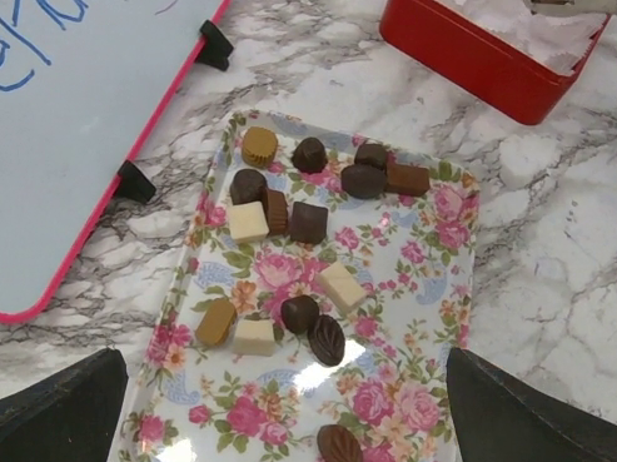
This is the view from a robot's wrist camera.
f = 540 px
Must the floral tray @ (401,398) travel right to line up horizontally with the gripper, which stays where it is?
Nope.
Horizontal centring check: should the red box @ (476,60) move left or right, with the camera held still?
left
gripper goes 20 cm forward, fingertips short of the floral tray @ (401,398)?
Nope.
